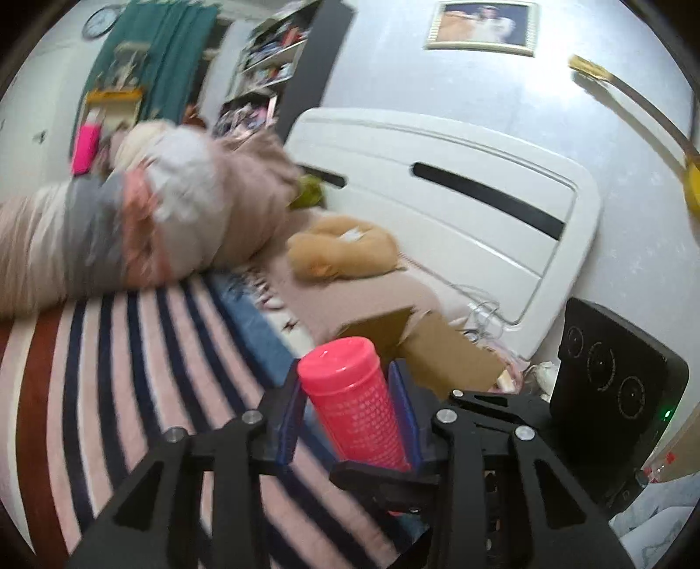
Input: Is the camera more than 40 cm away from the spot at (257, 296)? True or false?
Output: True
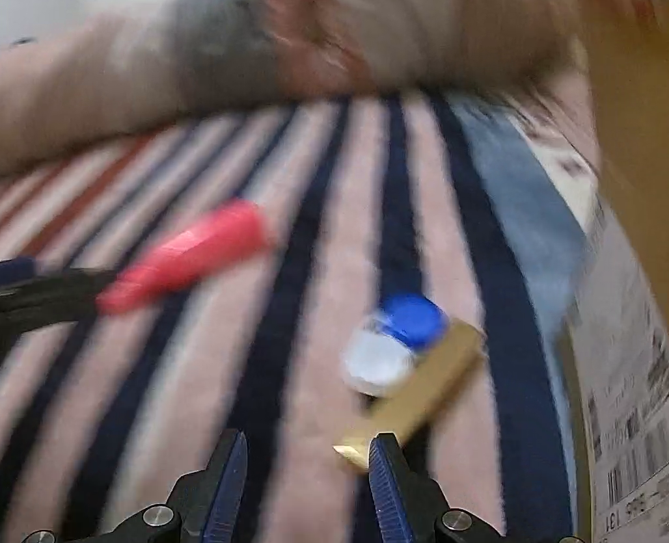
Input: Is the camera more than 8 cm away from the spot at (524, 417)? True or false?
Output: True
